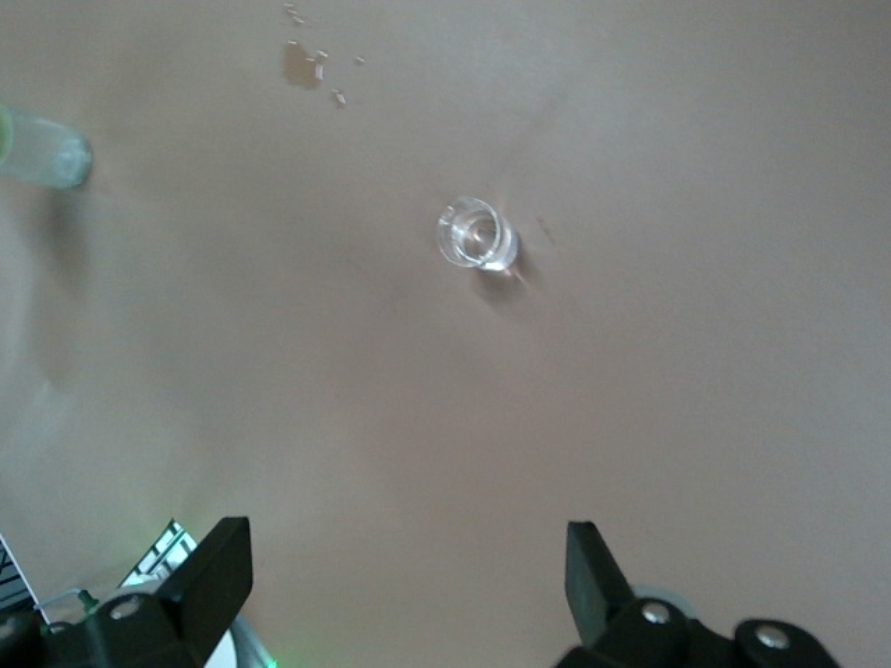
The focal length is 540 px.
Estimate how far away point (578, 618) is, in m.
0.135
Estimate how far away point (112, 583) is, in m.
0.619
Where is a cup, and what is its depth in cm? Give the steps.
Location: (42, 152)
Endpoints: (33, 181), (49, 122)
Span in the image = √((49 - 33)² + (181 - 122)²) = 61 px
True span ≈ 6.8 cm
Distance from the camera = focal length · true span / span in the image = 540 · 6.8 / 61 = 60.2 cm
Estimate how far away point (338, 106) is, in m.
0.496
